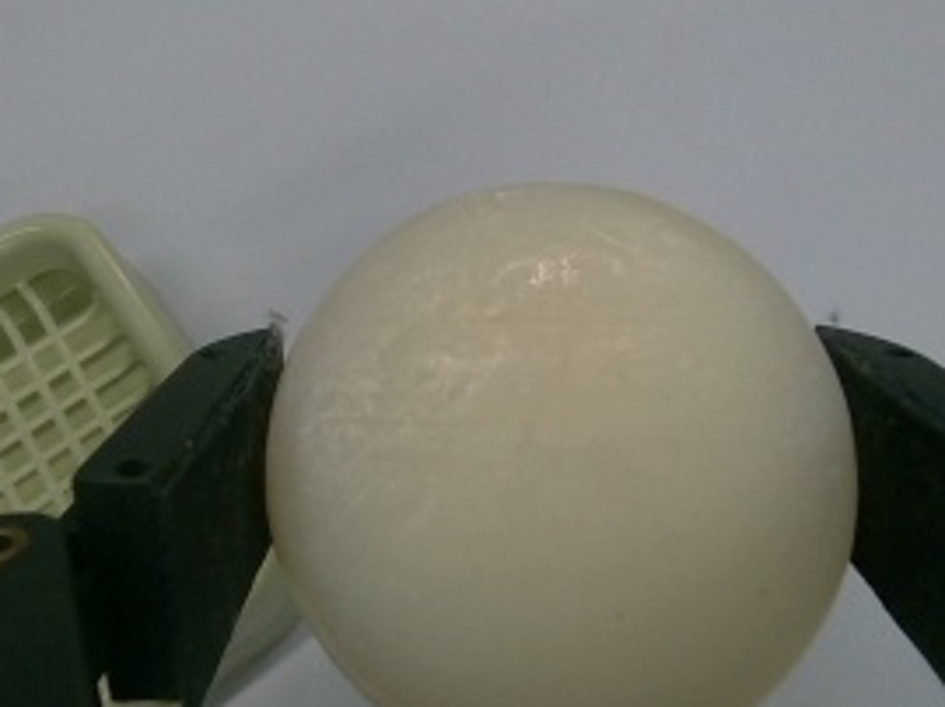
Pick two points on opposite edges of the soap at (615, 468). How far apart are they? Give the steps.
Real size ≈ 6.1 cm
Edges: (267, 462), (852, 473)
Size in pixels = √((852 - 267)² + (473 - 462)²) = 585 px
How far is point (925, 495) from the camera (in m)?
0.076
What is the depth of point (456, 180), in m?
0.235
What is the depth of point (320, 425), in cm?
7.8
